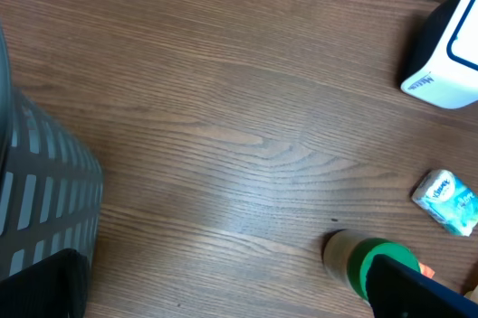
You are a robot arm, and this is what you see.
nearer the camera? the grey slotted basket or the pale green packet
grey slotted basket
The pale green packet: how wide? In millimetres, please.
56
Can you tell how far the white scanner is from the camera? In millimetres, please.
337
